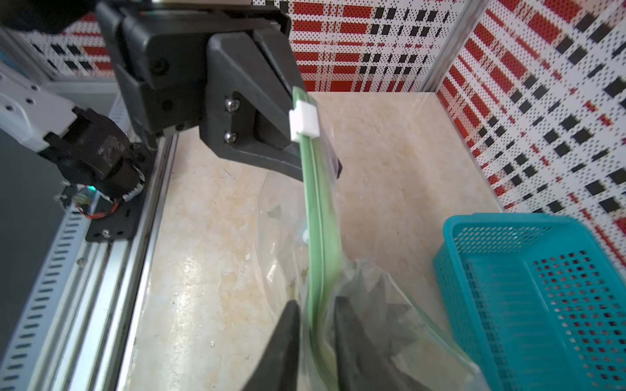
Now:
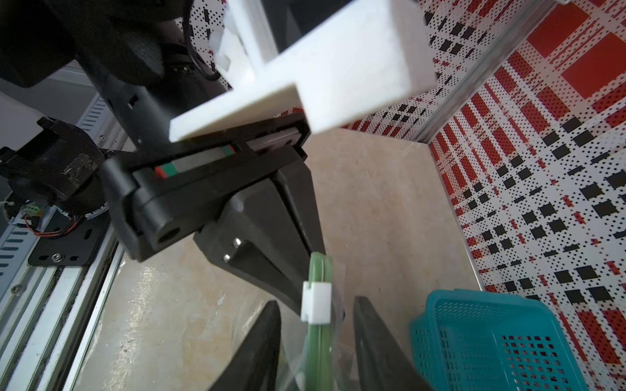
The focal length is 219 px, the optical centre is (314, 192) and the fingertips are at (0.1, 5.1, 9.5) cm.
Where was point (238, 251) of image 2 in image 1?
[234, 125]
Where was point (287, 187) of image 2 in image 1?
[264, 44]
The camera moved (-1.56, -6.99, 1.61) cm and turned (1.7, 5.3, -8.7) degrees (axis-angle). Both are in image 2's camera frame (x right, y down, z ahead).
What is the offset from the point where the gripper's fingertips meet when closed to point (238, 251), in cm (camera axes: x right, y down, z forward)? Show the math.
In image 1: (234, 125)
Lens distortion: small
Without the rotation = (234, 125) rotated by (-1.7, -5.3, 8.7) degrees = (222, 117)
Disparity in y = 117 - 251 = -134 px
Pixels from centre = 117 - 192 = -75 px
Depth = (focal length * move down - pixels from centre * move ahead) / disparity = (219 * (-6.99) - (-75) * 1.61) / (-134) = (-1530.81 - (-120.75)) / (-134) = -1410.06 / (-134) = 10.5 cm
Right of the camera: about -3.7 cm
Down from the camera: about 2.6 cm
From the fingertips = (right, down, depth) - fingertips = (-3.7, 2.6, 10.5) - (0.1, 5.1, 9.5) = (-3.8, -2.5, 1.0) cm
Between the fingers? no
